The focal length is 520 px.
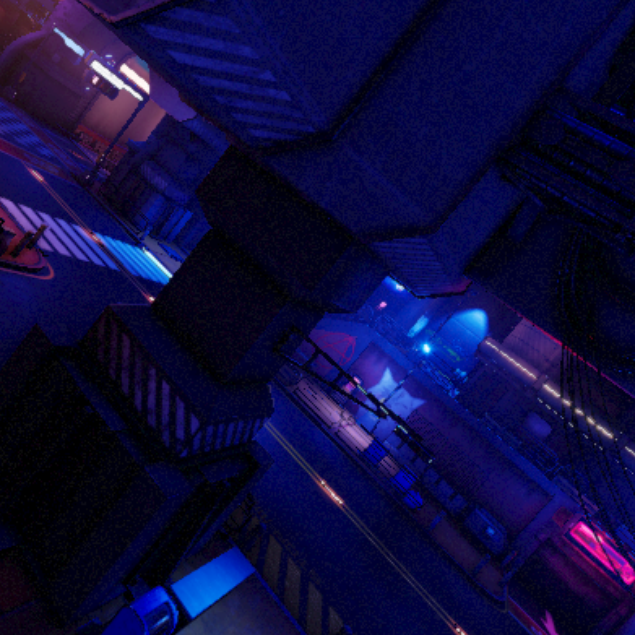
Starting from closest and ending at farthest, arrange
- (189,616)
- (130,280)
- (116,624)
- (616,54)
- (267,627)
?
(116,624) < (616,54) < (189,616) < (267,627) < (130,280)

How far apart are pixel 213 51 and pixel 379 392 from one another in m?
28.3

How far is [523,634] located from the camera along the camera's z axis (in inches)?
895

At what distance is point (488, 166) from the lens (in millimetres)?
7211

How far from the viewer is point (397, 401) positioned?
31.4 m

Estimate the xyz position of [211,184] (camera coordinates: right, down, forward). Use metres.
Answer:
(-1.89, -2.37, 8.85)

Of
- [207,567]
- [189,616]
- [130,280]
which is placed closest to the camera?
[189,616]

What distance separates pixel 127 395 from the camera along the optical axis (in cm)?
891

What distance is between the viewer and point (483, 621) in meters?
20.8

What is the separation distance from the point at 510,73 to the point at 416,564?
1855cm

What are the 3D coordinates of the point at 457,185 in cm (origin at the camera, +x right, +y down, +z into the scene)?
(190, -185, 724)

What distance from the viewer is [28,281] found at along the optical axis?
54.5ft

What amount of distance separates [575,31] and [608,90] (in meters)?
1.84

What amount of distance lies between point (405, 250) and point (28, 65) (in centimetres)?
4406

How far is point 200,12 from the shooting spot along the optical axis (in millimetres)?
4121

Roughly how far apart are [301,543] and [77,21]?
44.9 meters

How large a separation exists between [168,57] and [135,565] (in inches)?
335

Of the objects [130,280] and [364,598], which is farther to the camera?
[130,280]

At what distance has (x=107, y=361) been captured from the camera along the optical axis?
9130mm

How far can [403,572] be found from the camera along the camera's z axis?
63.2ft

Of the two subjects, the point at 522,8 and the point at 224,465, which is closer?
the point at 522,8

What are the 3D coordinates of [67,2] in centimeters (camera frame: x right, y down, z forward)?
(-2191, -2756, 4123)
